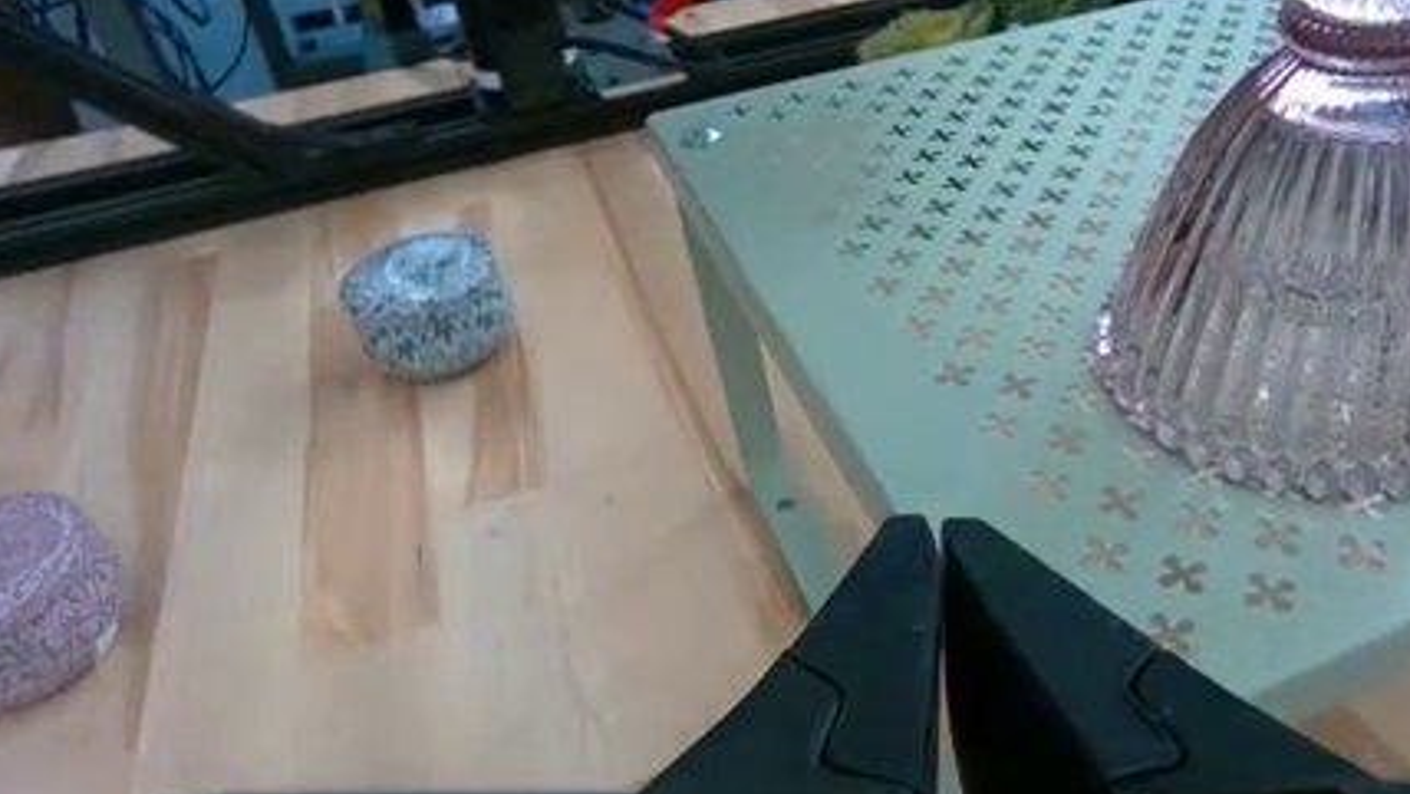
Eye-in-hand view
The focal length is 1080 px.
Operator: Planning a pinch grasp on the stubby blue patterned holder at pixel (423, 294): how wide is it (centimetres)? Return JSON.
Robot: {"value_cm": 5.7}
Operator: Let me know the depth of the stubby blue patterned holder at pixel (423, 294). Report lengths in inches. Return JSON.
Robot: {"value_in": 16.3}
